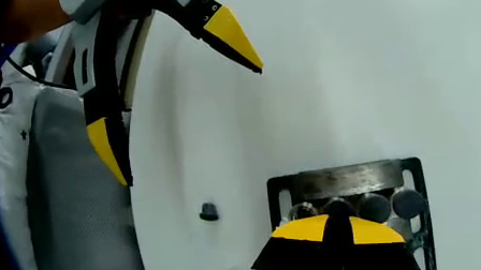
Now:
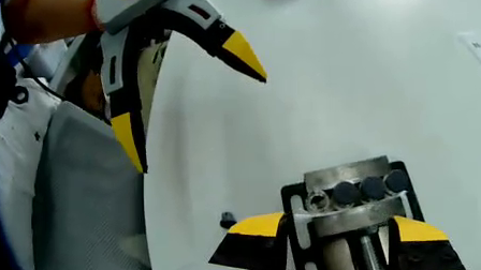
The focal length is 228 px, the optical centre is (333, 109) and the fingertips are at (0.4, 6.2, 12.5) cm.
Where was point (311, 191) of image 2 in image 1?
[299, 197]
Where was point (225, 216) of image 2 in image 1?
[206, 209]
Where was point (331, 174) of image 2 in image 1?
[326, 178]
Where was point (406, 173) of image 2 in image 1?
[421, 176]
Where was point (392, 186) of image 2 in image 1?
[401, 212]
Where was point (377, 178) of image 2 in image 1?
[384, 194]
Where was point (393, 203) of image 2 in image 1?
[400, 223]
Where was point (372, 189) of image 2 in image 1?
[375, 212]
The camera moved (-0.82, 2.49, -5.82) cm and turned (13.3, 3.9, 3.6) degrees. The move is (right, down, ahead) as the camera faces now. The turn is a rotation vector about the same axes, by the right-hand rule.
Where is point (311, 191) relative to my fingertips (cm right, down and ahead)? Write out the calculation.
Same point in image 1: (299, 197)
Lens distortion: small
With the camera's turn undone = (299, 197) rotated by (-13.3, -3.9, -3.6) degrees = (286, 270)
Disparity in y = 270 − 191 = 79 px
Pixels from centre = 270 − 109 = 161 px
Depth = (focal length × move down − pixels from centre × move ahead) ÷ disparity = (228 × 2.49 − 161 × (-5.82)) ÷ 79 = (567.72 − (-937.02)) ÷ 79 = 1504.74 ÷ 79 = 19.0 cm
Right of the camera ≈ -1.9 cm
Down from the camera ≈ 7.2 cm
Offset = (right, down, depth) − fingertips = (-1.9, 7.2, 19.0) − (0.4, 6.2, 12.5) = (-2.3, 1.0, 6.5) cm
If I closed now, would that point be between the fingertips? no
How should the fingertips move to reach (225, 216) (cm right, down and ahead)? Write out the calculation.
Same point in image 1: (206, 209)
Lens distortion: significant, but it mostly cancels in the depth
With the camera's turn undone = (206, 209) rotated by (-13.3, -3.9, -3.6) degrees = (172, 298)
Disparity in y = 298 − 216 = 82 px
Pixels from centre = 298 − 109 = 189 px
Depth = (focal length × move down − pixels from centre × move ahead) ÷ disparity = (228 × 2.49 − 189 × (-5.82)) ÷ 82 = (567.72 − (-1099.98)) ÷ 82 = 1667.7 ÷ 82 = 20.3 cm
Right of the camera ≈ -11.4 cm
Down from the camera ≈ 11.4 cm
Offset = (right, down, depth) − fingertips = (-11.4, 11.4, 20.3) − (0.4, 6.2, 12.5) = (-11.8, 5.2, 7.8) cm
If I closed now, would that point be between the fingertips? no
